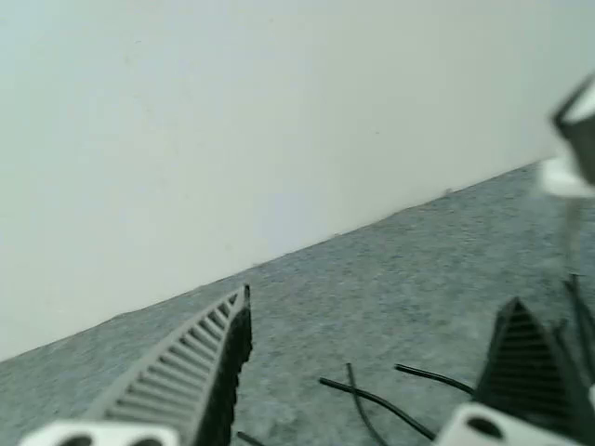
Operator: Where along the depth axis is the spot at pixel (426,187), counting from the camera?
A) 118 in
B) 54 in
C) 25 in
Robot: C
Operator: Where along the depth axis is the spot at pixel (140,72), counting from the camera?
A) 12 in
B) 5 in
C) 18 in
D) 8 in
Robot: C
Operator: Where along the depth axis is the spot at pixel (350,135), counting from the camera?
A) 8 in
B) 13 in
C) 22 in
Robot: C
